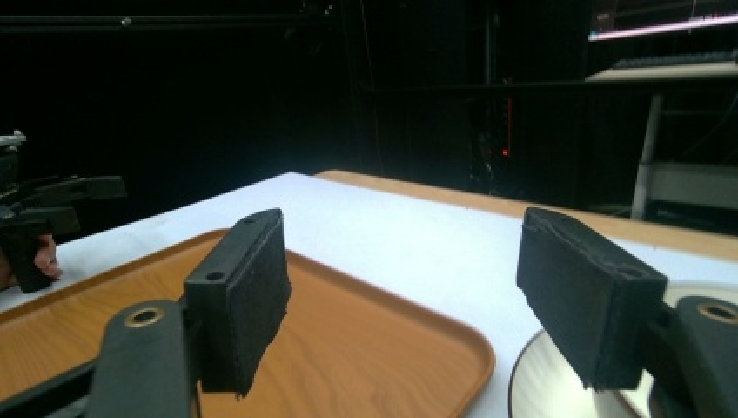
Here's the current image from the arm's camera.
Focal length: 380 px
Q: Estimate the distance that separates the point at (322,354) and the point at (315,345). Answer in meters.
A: 0.012 metres
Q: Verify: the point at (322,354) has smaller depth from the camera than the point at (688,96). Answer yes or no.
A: yes
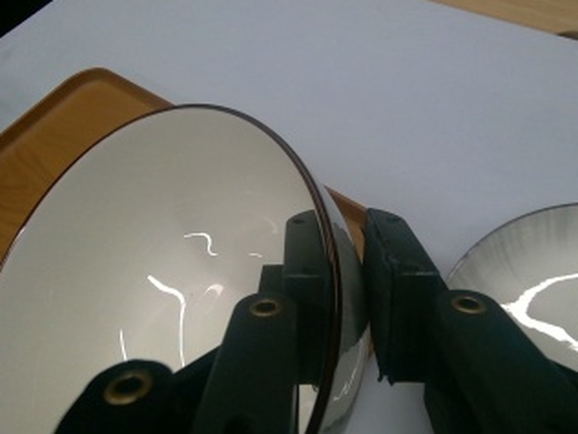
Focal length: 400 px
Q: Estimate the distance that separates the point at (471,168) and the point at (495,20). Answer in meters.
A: 0.155 metres
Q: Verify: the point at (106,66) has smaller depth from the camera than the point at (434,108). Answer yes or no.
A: no
